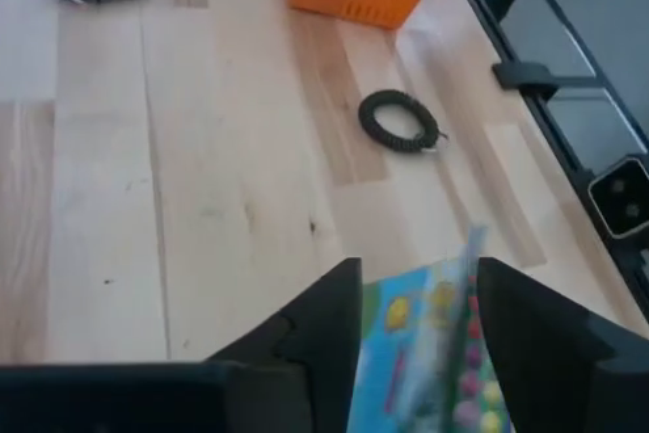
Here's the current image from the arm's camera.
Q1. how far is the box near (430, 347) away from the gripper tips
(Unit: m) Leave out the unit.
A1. 0.019

